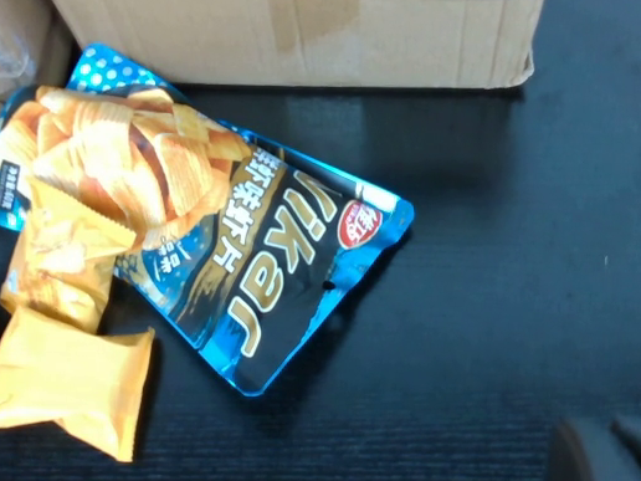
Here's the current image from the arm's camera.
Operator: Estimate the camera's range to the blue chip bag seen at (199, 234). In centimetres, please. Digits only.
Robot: 40.8
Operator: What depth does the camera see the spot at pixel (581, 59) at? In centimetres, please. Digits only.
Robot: 49.3
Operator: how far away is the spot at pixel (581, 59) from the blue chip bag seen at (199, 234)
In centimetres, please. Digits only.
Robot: 27.1
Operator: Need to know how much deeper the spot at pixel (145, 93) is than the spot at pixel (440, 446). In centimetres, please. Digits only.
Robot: 8.4
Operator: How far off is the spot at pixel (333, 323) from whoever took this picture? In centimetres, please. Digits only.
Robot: 41.8
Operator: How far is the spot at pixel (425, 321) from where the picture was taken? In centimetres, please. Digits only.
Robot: 41.6
